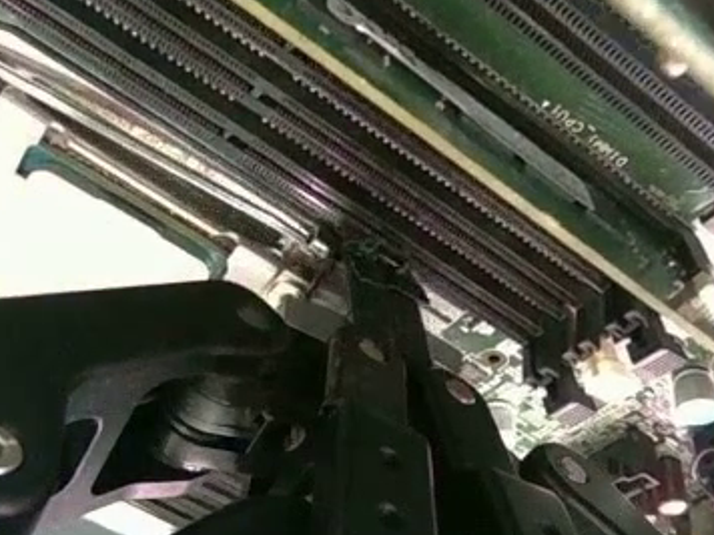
The surface at (229, 359) has a depth from the camera of 106 mm.
The distance between the lens and the surface at (494, 367) is 171 mm.
In terms of distance to the camera, between the surface at (335, 205) and the surface at (574, 181) the larger belongs to the surface at (335, 205).
The picture puts the surface at (327, 403) at a depth of 102 mm.
Seen from the camera, the surface at (466, 87) lies at a depth of 126 mm.
